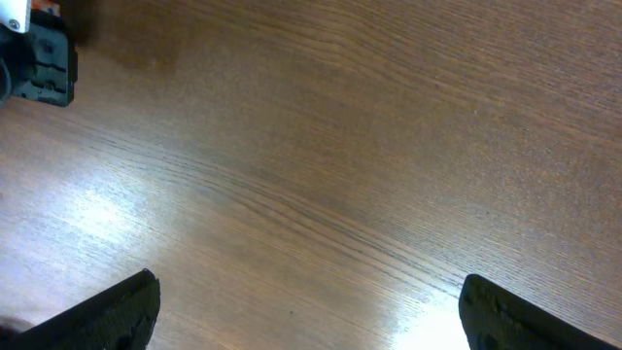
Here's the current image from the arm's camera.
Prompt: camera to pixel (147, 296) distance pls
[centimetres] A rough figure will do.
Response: 9 centimetres

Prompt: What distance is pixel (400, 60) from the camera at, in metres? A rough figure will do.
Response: 0.27 metres

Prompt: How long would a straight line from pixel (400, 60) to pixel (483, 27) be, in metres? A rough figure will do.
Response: 0.07 metres

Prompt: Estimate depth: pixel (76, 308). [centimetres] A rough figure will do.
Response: 7 centimetres

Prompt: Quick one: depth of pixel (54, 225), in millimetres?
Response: 386 millimetres

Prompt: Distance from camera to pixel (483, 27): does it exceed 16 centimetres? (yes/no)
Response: yes

